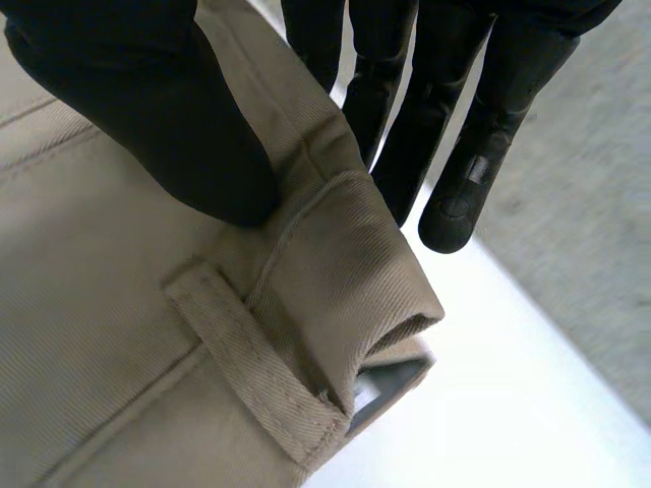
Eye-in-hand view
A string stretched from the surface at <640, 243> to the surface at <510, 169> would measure 18.6 cm.
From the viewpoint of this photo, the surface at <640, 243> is 50.8 cm away.
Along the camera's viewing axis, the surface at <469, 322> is 47.9 cm out.
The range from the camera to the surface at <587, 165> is 52.2 cm.
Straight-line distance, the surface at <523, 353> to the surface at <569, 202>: 21.4 cm.
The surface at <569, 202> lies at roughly 54.2 cm from the camera.
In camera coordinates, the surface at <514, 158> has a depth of 56.8 cm.
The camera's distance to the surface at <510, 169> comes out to 57.4 cm.
